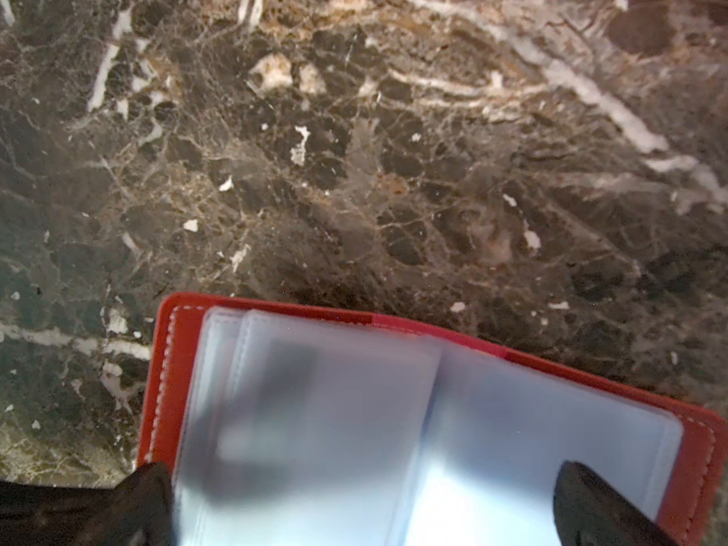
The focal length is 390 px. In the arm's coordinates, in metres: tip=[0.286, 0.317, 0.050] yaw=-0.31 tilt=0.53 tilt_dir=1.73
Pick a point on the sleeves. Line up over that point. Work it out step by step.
Sleeves: pixel (499, 430)
Spot straight below the gripper: (371, 458)
Gap right in the picture ~ 0.034 m
Gap up in the picture ~ 0.006 m
Picture right, in the arm's axes = (cos(yaw), sin(yaw)) = (cos(-0.31), sin(-0.31)) = (0.952, -0.305)
Picture up, in the arm's axes = (-sin(yaw), cos(yaw)) = (0.305, 0.952)
Move = gap right * picture right + gap up * picture up = 0.034 * (0.952, -0.305) + 0.006 * (0.305, 0.952) = (0.034, -0.005) m
Target = tip + move = (0.286, 0.317) + (0.034, -0.005) = (0.320, 0.312) m
Length of the move = sqrt(0.034**2 + (-0.005)**2) = 0.034 m
Lined up before moving (within 0.02 m)? 0.034 >= 0.02, so no
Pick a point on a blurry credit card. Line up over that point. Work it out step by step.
Blurry credit card: pixel (271, 419)
Spot straight below the gripper: (371, 458)
Gap right in the picture ~ -0.024 m
Gap up in the picture ~ 0.011 m
Picture right, in the arm's axes = (cos(yaw), sin(yaw)) = (cos(-0.31), sin(-0.31)) = (0.952, -0.305)
Picture up, in the arm's axes = (-sin(yaw), cos(yaw)) = (0.305, 0.952)
Move = gap right * picture right + gap up * picture up = -0.024 * (0.952, -0.305) + 0.011 * (0.305, 0.952) = (-0.019, 0.018) m
Target = tip + move = (0.286, 0.317) + (-0.019, 0.018) = (0.267, 0.335) m
Length of the move = sqrt((-0.019)**2 + 0.018**2) = 0.026 m
Lined up before moving (within 0.02 m)? 0.026 >= 0.02, so no
